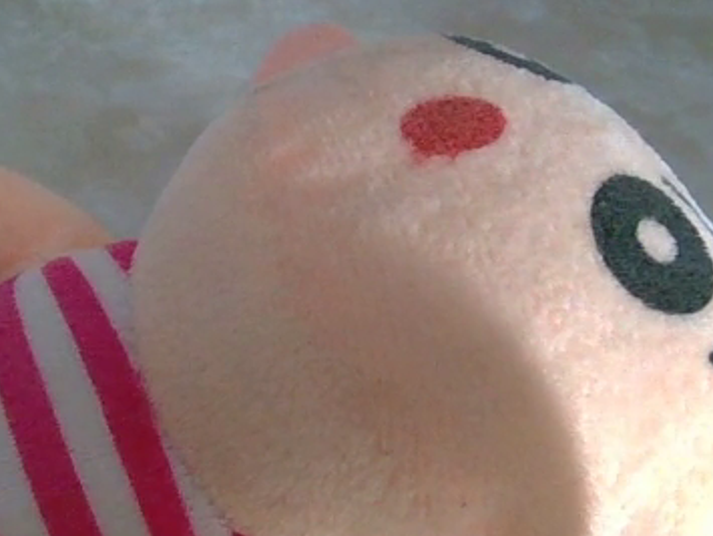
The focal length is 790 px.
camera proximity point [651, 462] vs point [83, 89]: point [651, 462]
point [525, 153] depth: 116mm
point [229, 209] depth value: 116mm
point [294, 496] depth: 103mm
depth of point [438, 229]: 108mm
